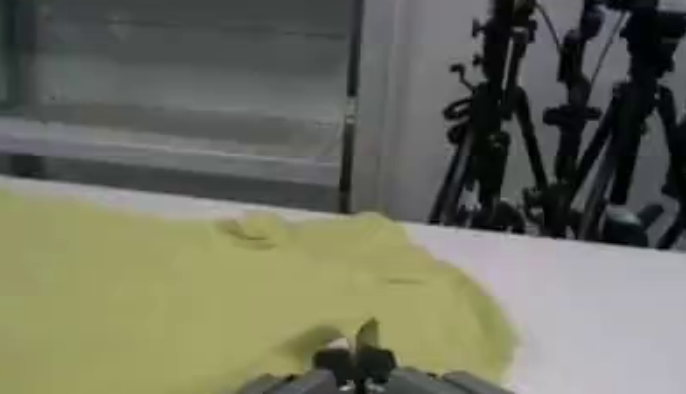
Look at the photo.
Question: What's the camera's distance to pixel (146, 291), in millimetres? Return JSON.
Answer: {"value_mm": 411}

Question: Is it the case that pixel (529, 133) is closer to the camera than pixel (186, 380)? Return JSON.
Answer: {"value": false}

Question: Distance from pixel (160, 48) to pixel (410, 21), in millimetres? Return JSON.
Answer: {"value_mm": 613}

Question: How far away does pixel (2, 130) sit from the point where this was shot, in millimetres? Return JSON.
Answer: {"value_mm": 1186}

